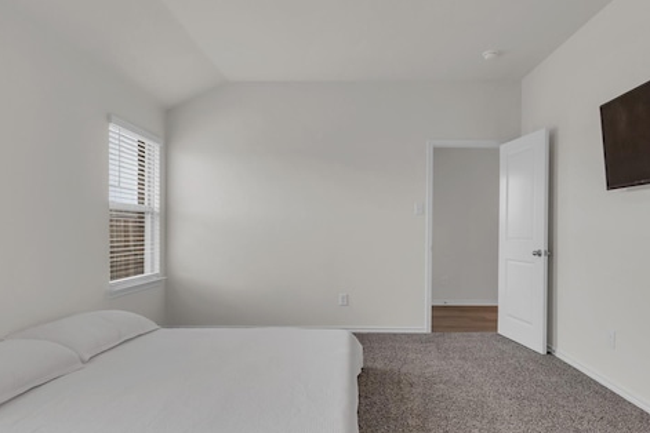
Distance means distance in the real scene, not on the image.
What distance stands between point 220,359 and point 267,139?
8.82ft

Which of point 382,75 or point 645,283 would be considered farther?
point 382,75

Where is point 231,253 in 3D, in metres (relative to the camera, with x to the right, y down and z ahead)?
(-0.97, 0.39, 4.33)

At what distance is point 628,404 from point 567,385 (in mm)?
372

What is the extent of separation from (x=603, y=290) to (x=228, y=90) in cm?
383

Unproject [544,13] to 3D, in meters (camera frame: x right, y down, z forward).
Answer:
(1.55, -1.44, 2.86)

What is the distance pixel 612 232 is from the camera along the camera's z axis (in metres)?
2.67

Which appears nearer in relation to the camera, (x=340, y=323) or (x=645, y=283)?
(x=645, y=283)

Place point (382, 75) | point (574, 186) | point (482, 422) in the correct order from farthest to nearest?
point (382, 75) > point (574, 186) > point (482, 422)

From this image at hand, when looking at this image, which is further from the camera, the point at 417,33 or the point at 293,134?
the point at 293,134

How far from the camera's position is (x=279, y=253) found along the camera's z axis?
14.2 feet

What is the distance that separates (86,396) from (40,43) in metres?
2.13

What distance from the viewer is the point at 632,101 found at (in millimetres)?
2368

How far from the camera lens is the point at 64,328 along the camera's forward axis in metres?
2.30

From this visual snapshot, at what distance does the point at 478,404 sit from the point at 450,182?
4.02 metres

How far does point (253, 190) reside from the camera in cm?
434

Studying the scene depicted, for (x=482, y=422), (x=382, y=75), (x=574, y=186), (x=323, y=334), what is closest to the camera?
(x=482, y=422)

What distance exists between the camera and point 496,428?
85.4 inches

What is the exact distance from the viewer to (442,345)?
12.3 feet

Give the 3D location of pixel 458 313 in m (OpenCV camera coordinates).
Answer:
(1.76, 1.28, 5.26)

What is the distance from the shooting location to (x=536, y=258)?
3508 mm

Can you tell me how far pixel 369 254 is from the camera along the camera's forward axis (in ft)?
14.0

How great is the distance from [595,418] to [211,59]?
3980 mm
